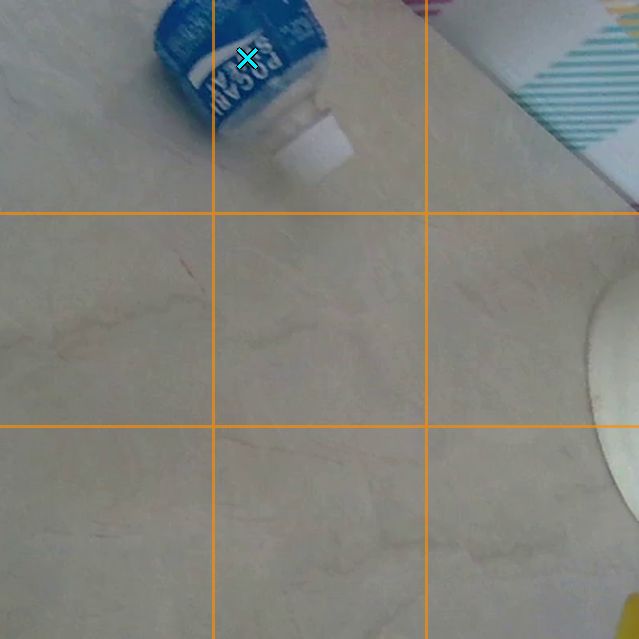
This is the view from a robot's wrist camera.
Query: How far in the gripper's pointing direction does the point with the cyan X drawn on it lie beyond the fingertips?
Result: around 20.3 cm
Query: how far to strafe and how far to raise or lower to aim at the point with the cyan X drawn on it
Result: left 1.7 cm / up 8.0 cm
